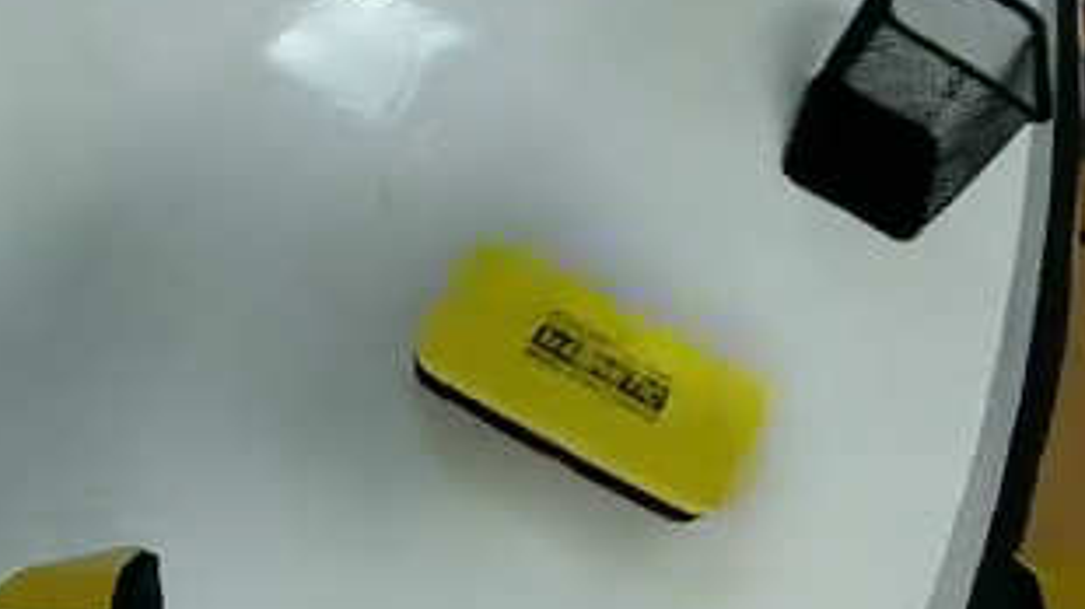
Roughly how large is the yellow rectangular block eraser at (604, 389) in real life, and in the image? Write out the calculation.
Actual size ≈ 10.9 cm
Edges: (441, 300), (748, 468)
Size in the image = √((748 − 441)² + (468 − 300)²) = 350 px
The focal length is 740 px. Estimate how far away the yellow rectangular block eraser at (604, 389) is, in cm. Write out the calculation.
Distance = focal length × actual size / size in the image = 740 × 10.9 / 350 = 23.0 cm
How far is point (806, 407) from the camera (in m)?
0.260
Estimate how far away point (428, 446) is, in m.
0.229
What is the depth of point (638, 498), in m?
0.233
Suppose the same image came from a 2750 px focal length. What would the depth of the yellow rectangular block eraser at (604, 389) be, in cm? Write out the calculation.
Distance = focal length × actual size / size in the image = 2750 × 10.9 / 350 = 85.6 cm
